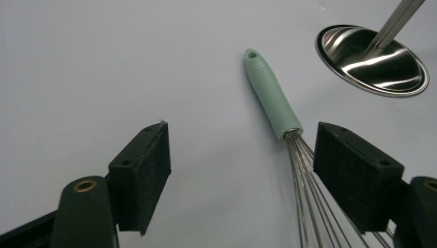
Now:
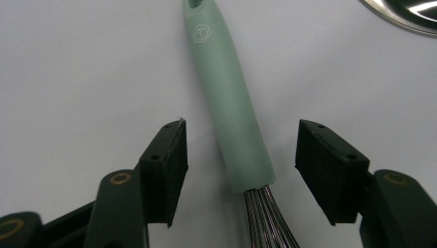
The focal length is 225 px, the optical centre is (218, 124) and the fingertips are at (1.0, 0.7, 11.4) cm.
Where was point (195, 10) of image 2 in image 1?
[252, 58]
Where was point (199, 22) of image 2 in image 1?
[256, 61]
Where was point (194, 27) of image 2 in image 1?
[253, 63]
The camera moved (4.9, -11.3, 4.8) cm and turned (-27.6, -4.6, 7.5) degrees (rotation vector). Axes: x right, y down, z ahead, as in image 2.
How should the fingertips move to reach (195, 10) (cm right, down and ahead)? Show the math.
Same point in image 1: (252, 58)
Lens distortion: small
Without the rotation = (252, 58) rotated by (27.6, 4.6, -7.5) degrees = (265, -103)
Parallax in y = -103 − 10 = -113 px
Pixels from centre = -103 − 124 = -227 px
Depth = (focal length × move down − pixels from centre × move ahead) ÷ parallax = (225 × (-11.3) − (-227) × 4.8) ÷ (-113) = (-2542.5 − (-1089.6)) ÷ (-113) = -1452.9 ÷ (-113) = 12.9 cm
Right of the camera = (x − centre x) × depth ÷ focal length = (195 − 218) × 12.9 ÷ 225 = -1.3 cm
Down from the camera = (y − centre y) × depth ÷ focal length = (10 − 124) × 12.9 ÷ 225 = -6.5 cm
Offset = (right, down, depth) − fingertips = (-1.3, -6.5, 12.9) − (1.0, 0.7, 11.4) = (-2.3, -7.2, 1.5) cm
If I closed now, would that point be between the fingertips? no
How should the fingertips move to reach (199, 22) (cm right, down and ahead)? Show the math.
Same point in image 1: (256, 61)
Lens distortion: small
Without the rotation = (256, 61) rotated by (27.6, 4.6, -7.5) degrees = (271, -99)
Parallax in y = -99 − 22 = -121 px
Pixels from centre = -99 − 124 = -223 px
Depth = (focal length × move down − pixels from centre × move ahead) ÷ parallax = (225 × (-11.3) − (-223) × 4.8) ÷ (-121) = (-2542.5 − (-1070.4)) ÷ (-121) = -1472.1 ÷ (-121) = 12.2 cm
Right of the camera = (x − centre x) × depth ÷ focal length = (199 − 218) × 12.2 ÷ 225 = -1.0 cm
Down from the camera = (y − centre y) × depth ÷ focal length = (22 − 124) × 12.2 ÷ 225 = -5.5 cm
Offset = (right, down, depth) − fingertips = (-1.0, -5.5, 12.2) − (1.0, 0.7, 11.4) = (-2.0, -6.2, 0.8) cm
If I closed now, would that point be between the fingertips? no
